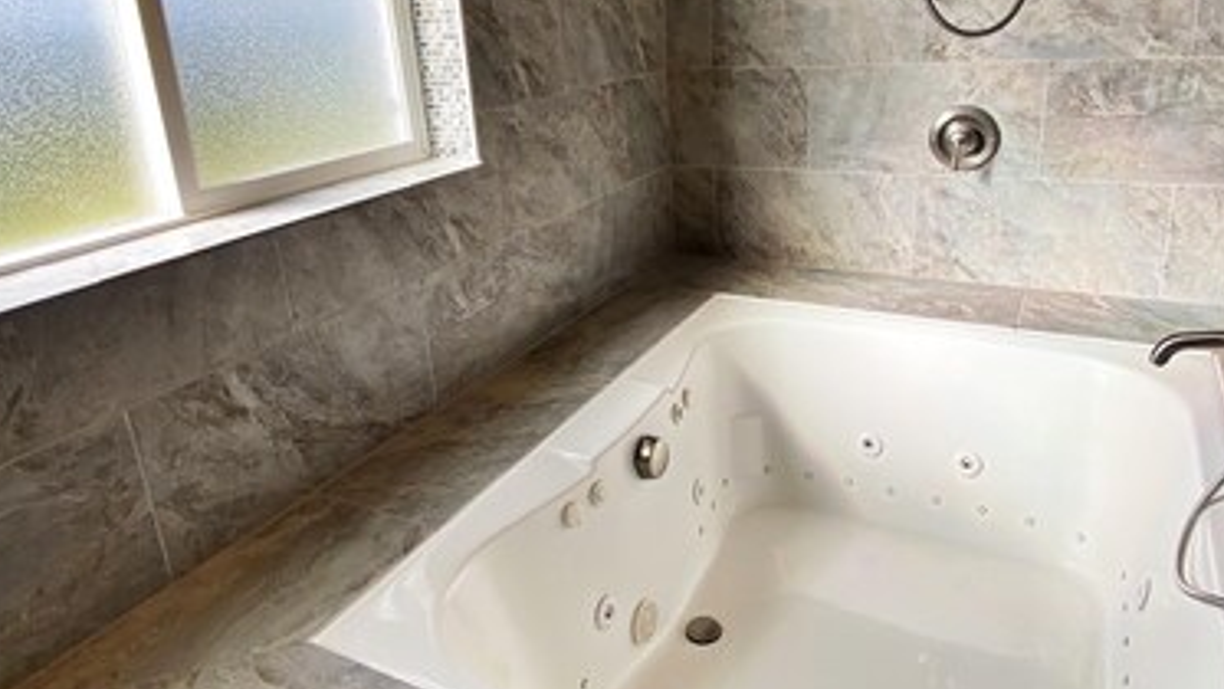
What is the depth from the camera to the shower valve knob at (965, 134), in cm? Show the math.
Edges: (928, 138), (1002, 138)
Actual size across the line of sight ≈ 18.3 cm
Size in pixels = 1002 - 928 = 74 px
Focal length ≈ 870 px
Depth = focal length × actual size / size in pixels = 870 × 18.3 / 74 = 215.1 cm
